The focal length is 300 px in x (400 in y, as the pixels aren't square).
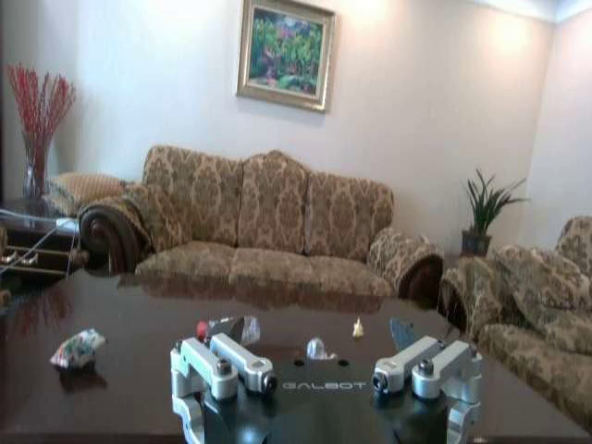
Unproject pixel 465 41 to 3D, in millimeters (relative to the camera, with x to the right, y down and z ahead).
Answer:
(1583, -1306, 2852)

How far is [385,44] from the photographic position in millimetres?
2750

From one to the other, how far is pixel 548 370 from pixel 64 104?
131.41 inches

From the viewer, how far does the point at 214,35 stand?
99.68 inches

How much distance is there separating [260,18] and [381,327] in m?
2.190

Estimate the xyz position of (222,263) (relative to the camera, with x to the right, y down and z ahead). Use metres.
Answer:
(-0.489, 0.184, 1.920)

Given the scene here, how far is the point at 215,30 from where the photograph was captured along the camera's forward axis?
2.529 metres

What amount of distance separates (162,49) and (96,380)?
7.603 ft

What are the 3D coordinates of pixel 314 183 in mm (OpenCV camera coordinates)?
(132, -257, 2516)

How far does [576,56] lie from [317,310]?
3.185 meters

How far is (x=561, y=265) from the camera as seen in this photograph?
1.652m

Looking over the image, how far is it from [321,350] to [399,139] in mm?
2320

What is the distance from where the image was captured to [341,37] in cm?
268.8

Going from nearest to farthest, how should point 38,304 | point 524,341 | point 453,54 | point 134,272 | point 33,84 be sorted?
point 38,304 → point 524,341 → point 134,272 → point 33,84 → point 453,54

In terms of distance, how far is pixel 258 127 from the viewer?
2670 mm

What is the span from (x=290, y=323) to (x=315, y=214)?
1.364m

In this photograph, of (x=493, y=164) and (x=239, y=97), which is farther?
(x=493, y=164)

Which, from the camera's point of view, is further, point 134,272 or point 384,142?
point 384,142

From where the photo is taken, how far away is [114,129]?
2498 millimetres

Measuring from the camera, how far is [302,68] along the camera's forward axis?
2657 millimetres

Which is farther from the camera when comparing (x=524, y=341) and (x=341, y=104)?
(x=341, y=104)

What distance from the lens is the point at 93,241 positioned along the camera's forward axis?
171.6 centimetres

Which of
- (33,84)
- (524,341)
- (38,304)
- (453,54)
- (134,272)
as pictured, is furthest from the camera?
(453,54)
